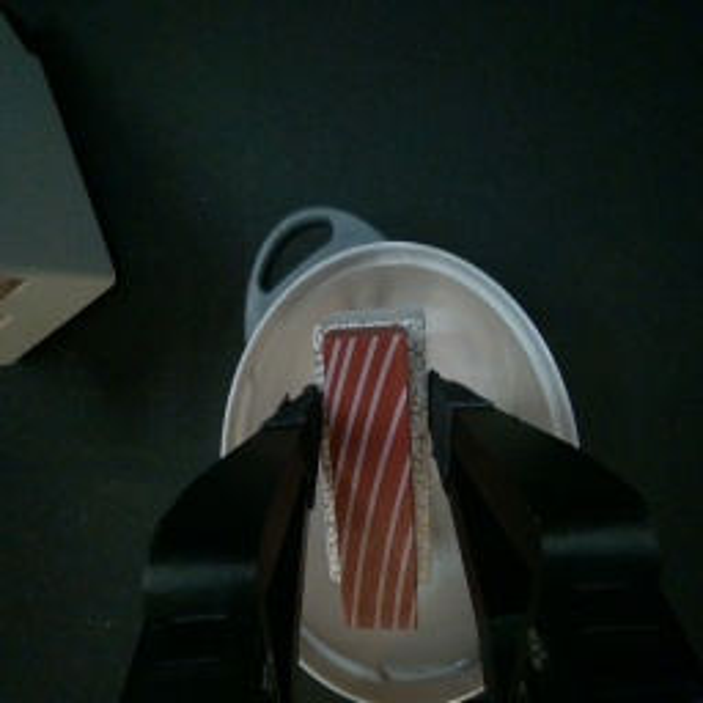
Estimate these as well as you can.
salmon sushi visible ... 1
depth at the spot at pixel (682,350) ... 0.190 m
the spot at pixel (374,501) distance from viewpoint ... 0.134 m
